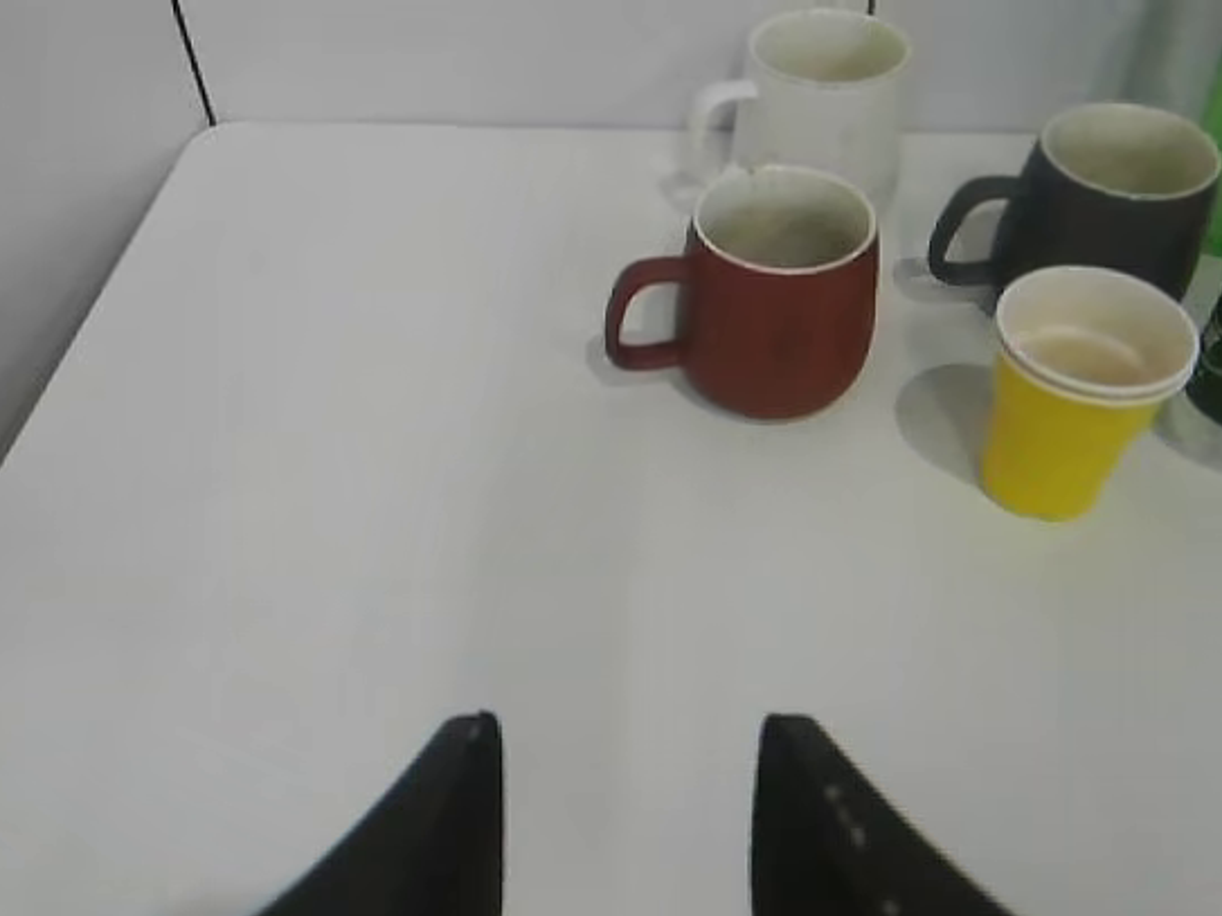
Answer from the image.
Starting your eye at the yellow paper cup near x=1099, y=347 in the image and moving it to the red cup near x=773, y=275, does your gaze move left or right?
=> Left.
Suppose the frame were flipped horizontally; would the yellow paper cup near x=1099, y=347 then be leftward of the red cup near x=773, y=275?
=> Yes.
